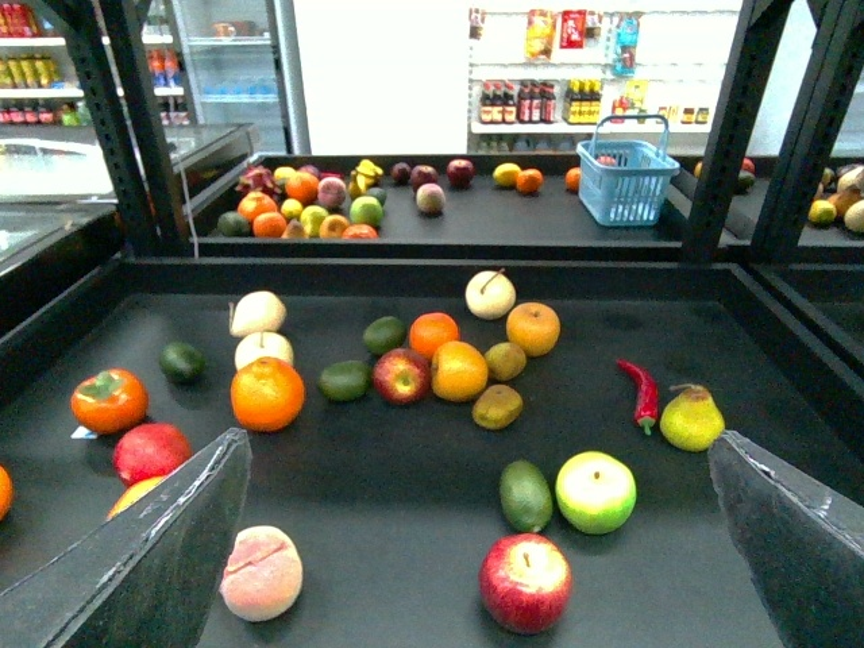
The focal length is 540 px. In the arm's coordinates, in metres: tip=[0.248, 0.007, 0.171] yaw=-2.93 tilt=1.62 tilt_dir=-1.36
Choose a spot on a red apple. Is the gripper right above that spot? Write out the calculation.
Red apple: at (525, 583)
Spot straight below the gripper: below the image
Offset right in the image ~ 0.062 m
Offset up in the image ~ 0.233 m
Image right, in the arm's axes = (cos(yaw), sin(yaw)) = (cos(-2.93), sin(-2.93)) = (-0.978, -0.210)
Image up, in the arm's axes = (-sin(yaw), cos(yaw)) = (0.210, -0.978)
Move = offset right * image right + offset up * image up = 0.062 * (-0.978, -0.210) + 0.233 * (0.210, -0.978) = (-0.012, -0.241) m
New position = tip + move = (0.248, 0.007) + (-0.012, -0.241) = (0.236, -0.234) m
Distance to move = sqrt((-0.012)**2 + (-0.241)**2) = 0.241 m
Lined up (within 0.02 m)? 0.241 >= 0.02, so no
